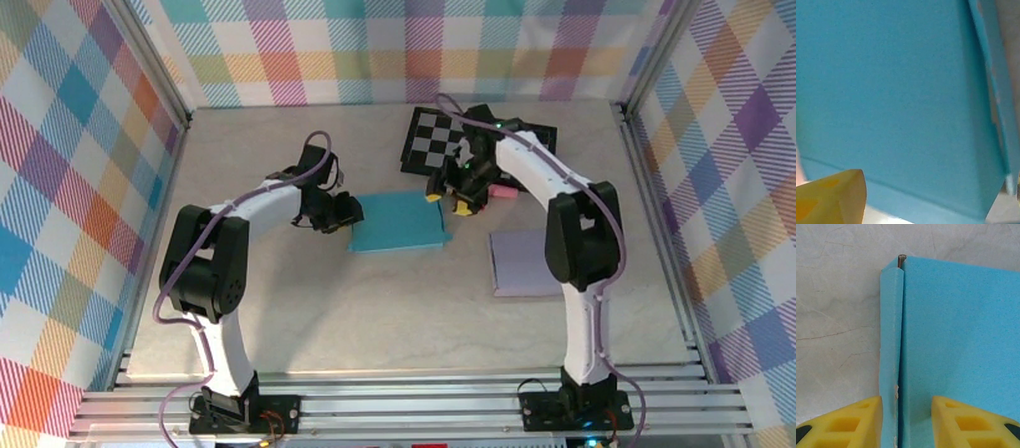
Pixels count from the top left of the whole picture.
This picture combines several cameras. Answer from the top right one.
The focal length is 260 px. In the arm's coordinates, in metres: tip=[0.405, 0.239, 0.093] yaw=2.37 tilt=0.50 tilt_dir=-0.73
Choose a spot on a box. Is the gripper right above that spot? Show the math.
Box: at (881, 78)
Going straight down, the gripper lands at: (982, 121)
Gap right in the image ≈ -0.063 m
Gap up in the image ≈ 0.009 m
Image right, in the arm's axes = (cos(yaw), sin(yaw)) = (cos(2.37), sin(2.37)) = (-0.717, 0.697)
Image up, in the arm's axes = (-sin(yaw), cos(yaw)) = (-0.697, -0.717)
Move = gap right × image right + gap up × image up = -0.063 × (-0.717, 0.697) + 0.009 × (-0.697, -0.717) = (0.039, -0.050) m
New position = tip + move = (0.405, 0.239) + (0.039, -0.050) = (0.444, 0.189) m
Distance to move = √(0.039² + (-0.050)²) = 0.063 m
Lined up (within 0.02 m)? 0.063 ≥ 0.02, so no
